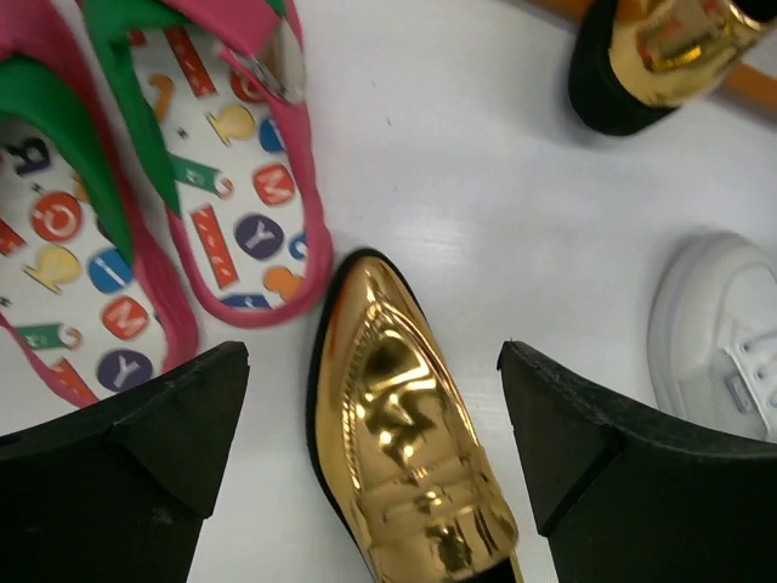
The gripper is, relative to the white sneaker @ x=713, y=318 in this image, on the left.
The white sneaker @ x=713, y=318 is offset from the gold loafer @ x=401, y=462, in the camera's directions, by 8.6 inches to the right, 2.9 inches up and 2.8 inches forward.
